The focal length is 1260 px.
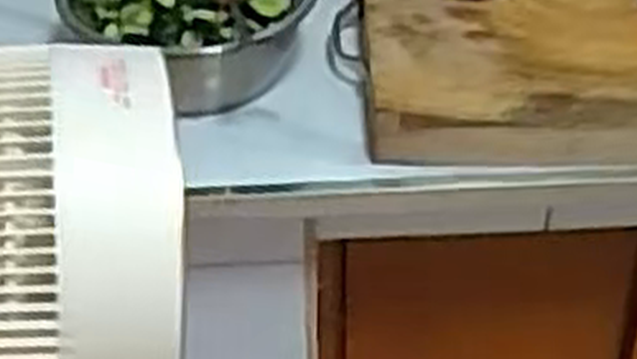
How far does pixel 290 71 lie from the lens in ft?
3.396

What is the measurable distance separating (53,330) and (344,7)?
18.25 inches

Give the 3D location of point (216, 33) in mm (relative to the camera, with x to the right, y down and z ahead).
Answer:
(-78, -112, 966)

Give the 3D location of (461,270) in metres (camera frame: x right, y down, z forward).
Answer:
(0.128, 0.082, 1.119)

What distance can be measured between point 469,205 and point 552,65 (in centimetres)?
13.6

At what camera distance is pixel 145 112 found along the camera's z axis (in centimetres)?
69.1

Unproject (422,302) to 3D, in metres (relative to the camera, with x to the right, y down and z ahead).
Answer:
(0.096, 0.114, 1.162)

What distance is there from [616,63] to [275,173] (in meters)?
0.290

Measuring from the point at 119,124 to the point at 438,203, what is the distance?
34.4 cm

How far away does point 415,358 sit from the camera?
1231mm

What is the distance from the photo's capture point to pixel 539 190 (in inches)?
37.78

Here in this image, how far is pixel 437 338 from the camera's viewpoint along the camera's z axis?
1.206 metres

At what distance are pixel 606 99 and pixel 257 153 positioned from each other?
27.2 centimetres

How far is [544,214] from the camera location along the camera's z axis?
3.235 ft

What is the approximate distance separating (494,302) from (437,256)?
93mm

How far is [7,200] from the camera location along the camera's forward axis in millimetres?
654

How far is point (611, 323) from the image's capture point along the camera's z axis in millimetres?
1173

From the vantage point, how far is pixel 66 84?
68.3 cm
